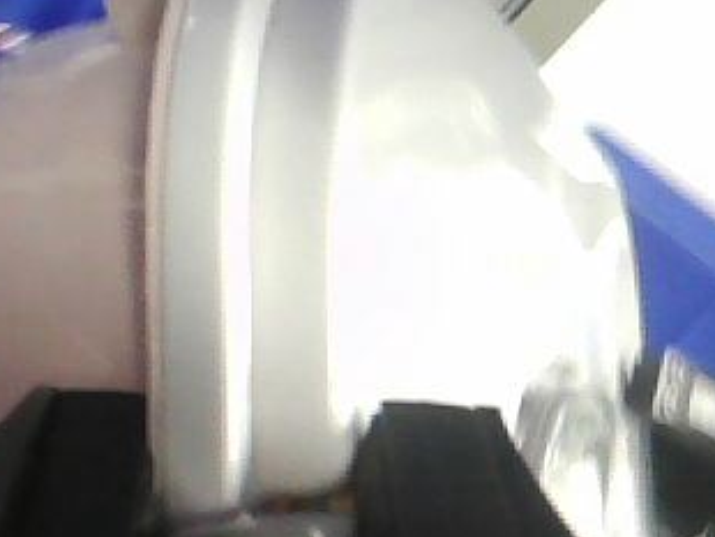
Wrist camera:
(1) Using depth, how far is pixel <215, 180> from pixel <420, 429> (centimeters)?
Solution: 3.2 centimetres
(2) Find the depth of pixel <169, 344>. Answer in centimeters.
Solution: 11.2 centimetres
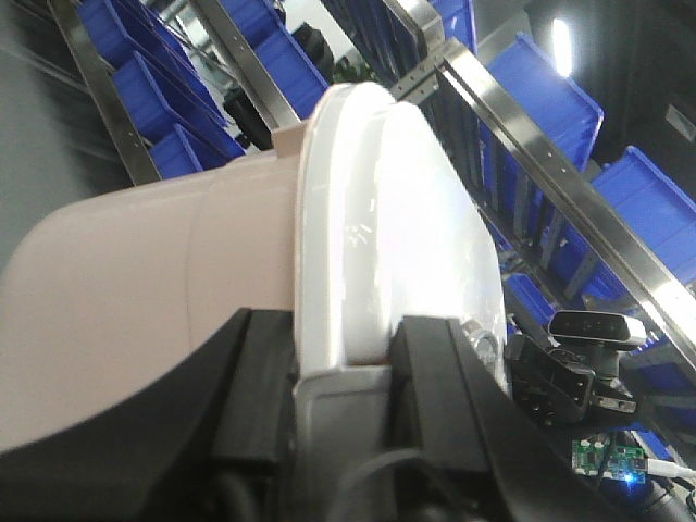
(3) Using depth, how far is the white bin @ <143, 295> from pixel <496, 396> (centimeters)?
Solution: 10.9 centimetres
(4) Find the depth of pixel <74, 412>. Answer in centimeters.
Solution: 16.8 centimetres
